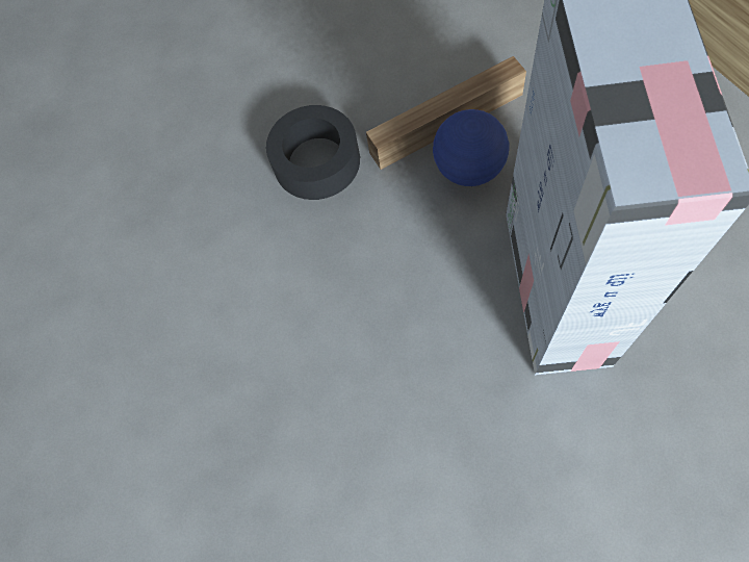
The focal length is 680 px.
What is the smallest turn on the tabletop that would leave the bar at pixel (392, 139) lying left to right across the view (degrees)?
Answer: 29 degrees
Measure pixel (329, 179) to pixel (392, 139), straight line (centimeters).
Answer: 4.0 cm
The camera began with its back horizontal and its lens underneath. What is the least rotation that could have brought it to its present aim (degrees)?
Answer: 24 degrees
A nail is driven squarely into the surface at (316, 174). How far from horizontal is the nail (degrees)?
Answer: 89 degrees
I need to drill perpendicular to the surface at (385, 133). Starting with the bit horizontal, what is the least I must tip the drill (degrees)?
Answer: 90 degrees
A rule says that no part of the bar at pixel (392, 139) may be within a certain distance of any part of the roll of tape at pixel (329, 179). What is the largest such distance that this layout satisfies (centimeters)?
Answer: 0.6 cm
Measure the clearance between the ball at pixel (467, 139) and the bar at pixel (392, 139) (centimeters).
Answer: 0.6 cm
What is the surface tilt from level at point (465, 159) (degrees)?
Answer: 52 degrees
